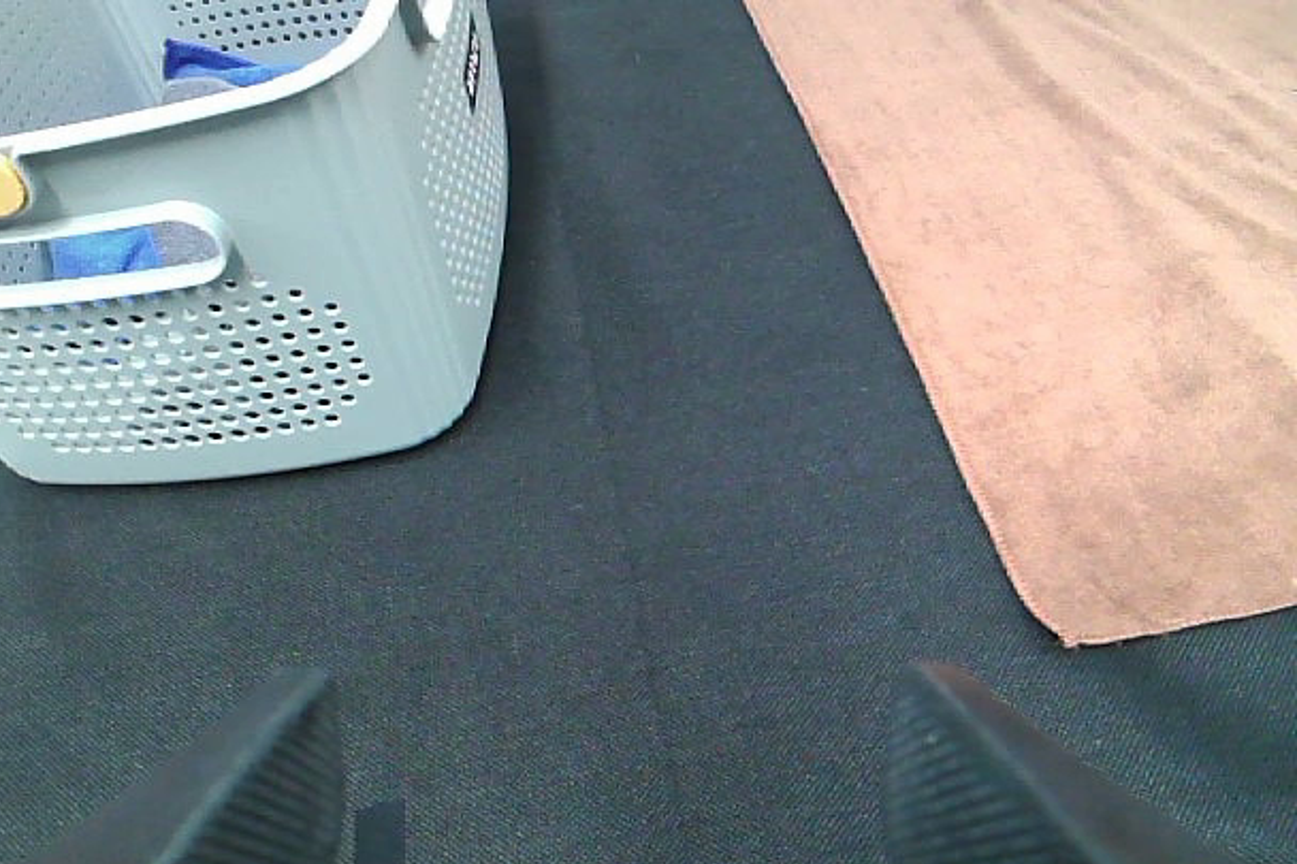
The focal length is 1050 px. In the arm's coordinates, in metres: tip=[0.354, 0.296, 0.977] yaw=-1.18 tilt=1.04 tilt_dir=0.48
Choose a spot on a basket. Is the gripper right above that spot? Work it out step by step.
Basket: at (254, 344)
Spot straight below the gripper: below the image
Error right in the image ≈ -0.156 m
Error up in the image ≈ 0.238 m
Image right, in the arm's axes = (cos(yaw), sin(yaw)) = (cos(-1.18), sin(-1.18)) = (0.381, -0.925)
Image up, in the arm's axes = (-sin(yaw), cos(yaw)) = (0.925, 0.381)
Move = error right · image right + error up · image up = -0.156 · (0.381, -0.925) + 0.238 · (0.925, 0.381) = (0.161, 0.235) m
Target = tip + move = (0.354, 0.296) + (0.161, 0.235) = (0.515, 0.531) m
Distance to move = √(0.161² + 0.235²) = 0.285 m
Lined up (within 0.02 m)? 0.285 ≥ 0.02, so no
